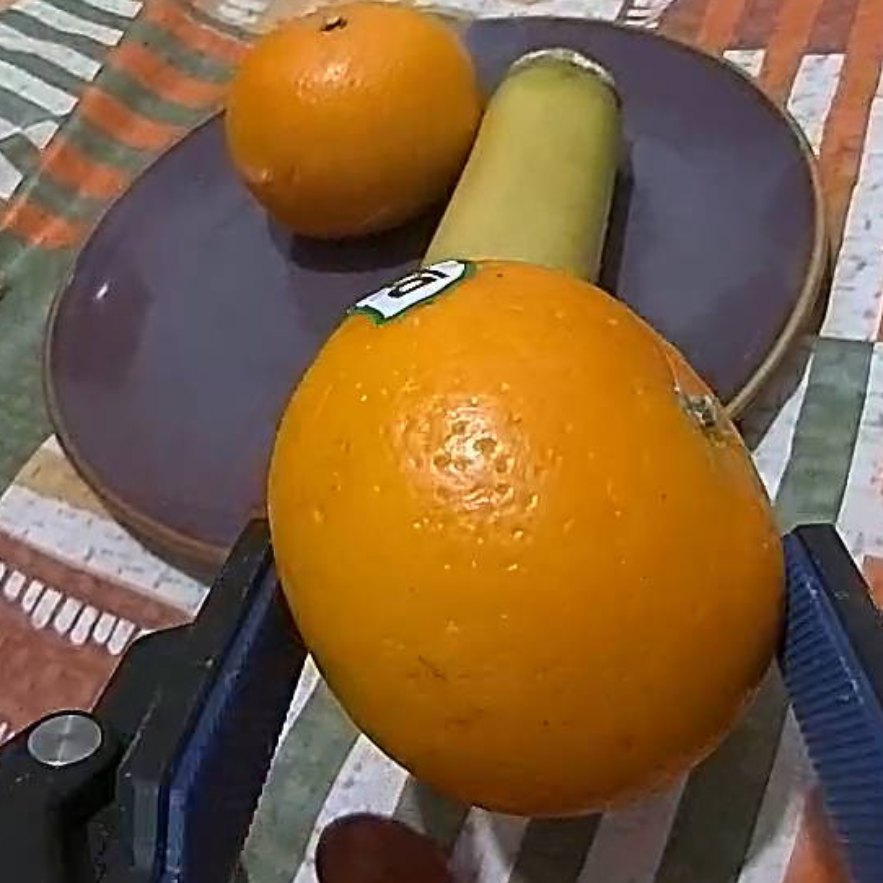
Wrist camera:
To place the small orange fruit at pixel (359, 106) at the purple plate at pixel (186, 328), which direction across the image would it travel, left or right?

left

Do you think the small orange fruit at pixel (359, 106) is narrow enough for the gripper fingers if they open to 3 centimeters? Reply YES or NO.

NO

Picture-wise, is the purple plate at pixel (186, 328) up or down from the small orange fruit at pixel (359, 106)?

down

